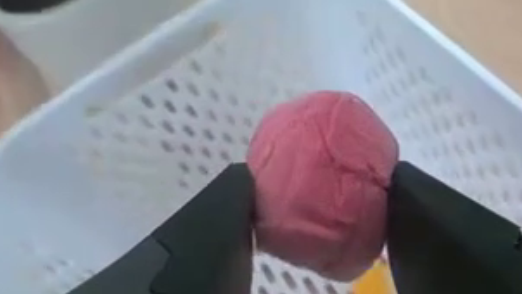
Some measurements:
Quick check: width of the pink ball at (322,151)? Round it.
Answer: Roughly 1 inch
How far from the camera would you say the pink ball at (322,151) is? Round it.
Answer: Roughly 4 inches
